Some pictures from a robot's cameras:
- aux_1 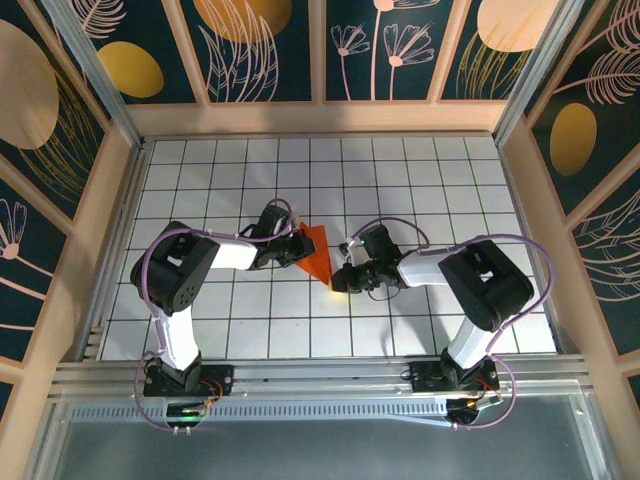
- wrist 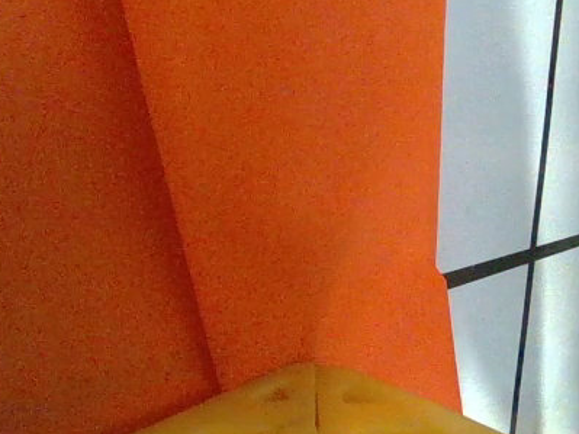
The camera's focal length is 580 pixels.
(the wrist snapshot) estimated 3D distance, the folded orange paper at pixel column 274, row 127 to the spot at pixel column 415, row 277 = 1.8 inches
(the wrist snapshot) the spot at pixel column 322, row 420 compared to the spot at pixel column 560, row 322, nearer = the spot at pixel column 322, row 420
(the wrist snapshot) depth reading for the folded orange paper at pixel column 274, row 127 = 3.2 inches
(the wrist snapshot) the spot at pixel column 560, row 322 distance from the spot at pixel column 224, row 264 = 5.4 inches
